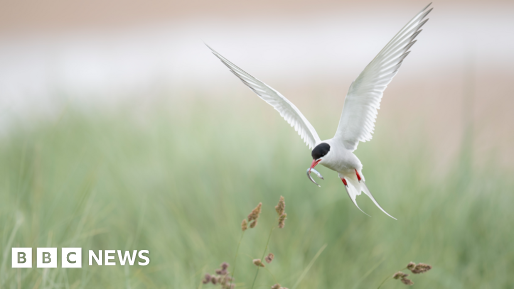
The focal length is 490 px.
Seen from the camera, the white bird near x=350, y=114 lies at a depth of 39 in.
